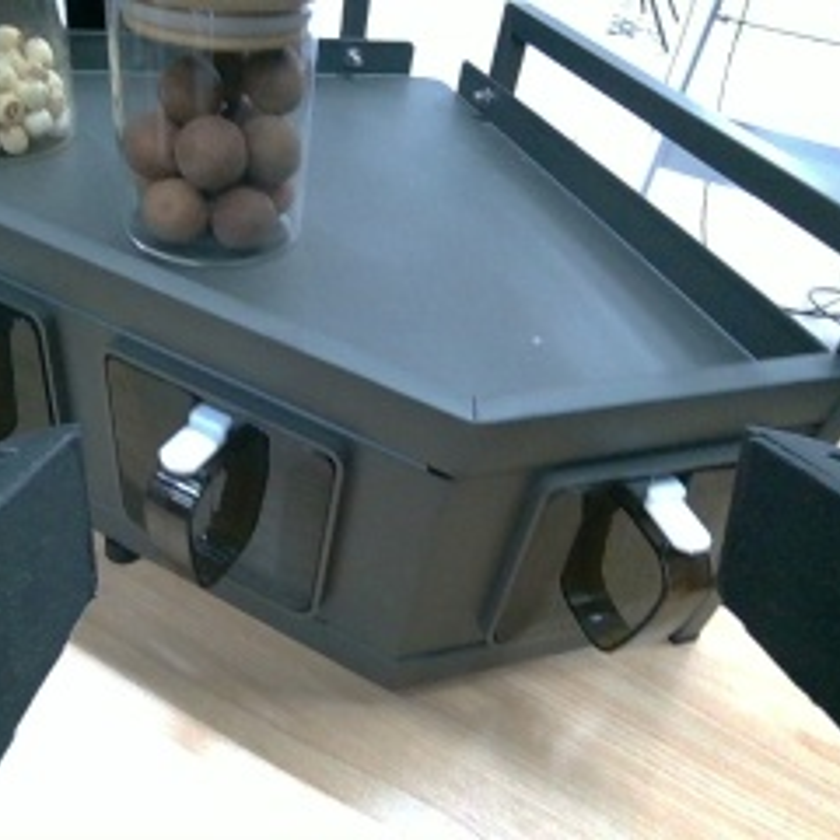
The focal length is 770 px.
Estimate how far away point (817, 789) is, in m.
0.256
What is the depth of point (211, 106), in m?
0.215
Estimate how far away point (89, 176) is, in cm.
28.4
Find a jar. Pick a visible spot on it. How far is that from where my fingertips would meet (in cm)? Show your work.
Where the fingertips would meet: pixel (399, 467), depth ≈ 11.2 cm
Jar: pixel (211, 57), depth ≈ 20.4 cm
Ahead = object depth - fingertip depth = 20.4 - 11.2 = 9.2 cm
Right of the fingertips ≈ -4.3 cm
Down from the fingertips ≈ -10.4 cm
Distance = sqrt(ahead^2 + right^2 + down^2) = sqrt(9.2^2 + (-4.3)^2 + (-10.4)^2) = 14.5 cm
